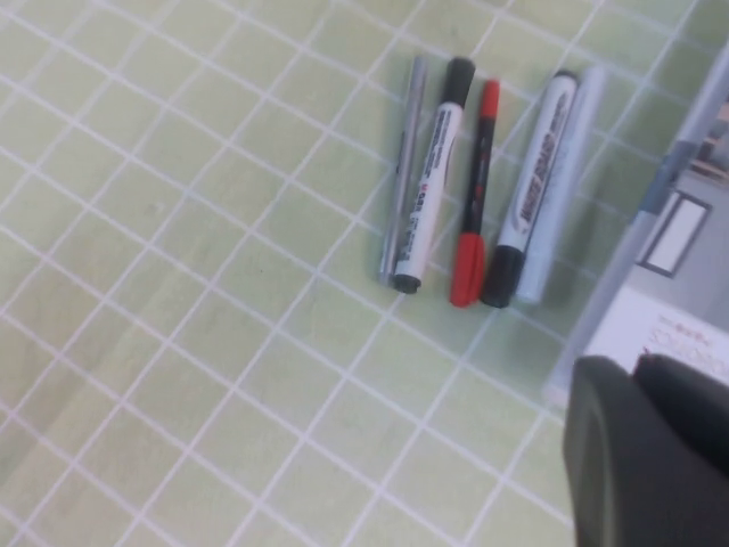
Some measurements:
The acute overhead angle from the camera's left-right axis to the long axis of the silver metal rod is 81°.
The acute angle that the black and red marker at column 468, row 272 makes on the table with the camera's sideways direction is 79°.
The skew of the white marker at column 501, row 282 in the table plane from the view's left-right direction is 71°.
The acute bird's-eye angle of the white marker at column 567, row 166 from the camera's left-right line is 71°.
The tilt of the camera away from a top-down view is 20°.
